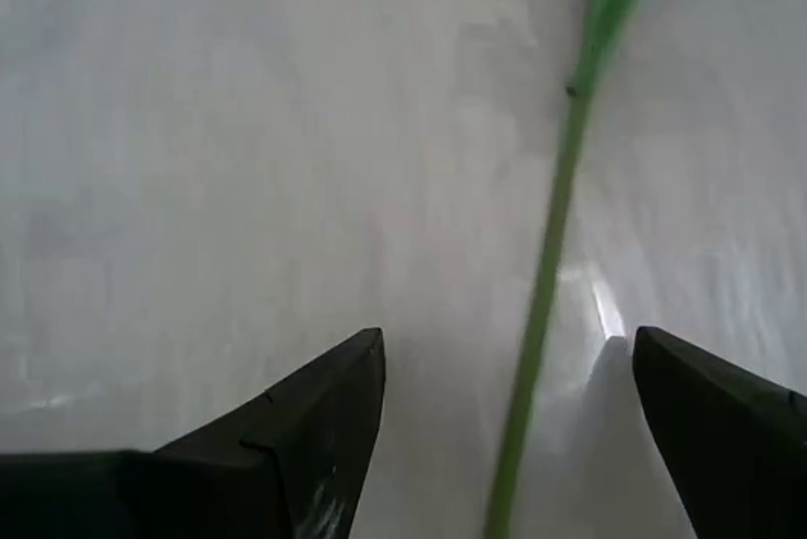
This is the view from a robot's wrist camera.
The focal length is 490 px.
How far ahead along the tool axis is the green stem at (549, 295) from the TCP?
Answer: 16 millimeters
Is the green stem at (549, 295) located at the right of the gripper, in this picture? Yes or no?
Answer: yes
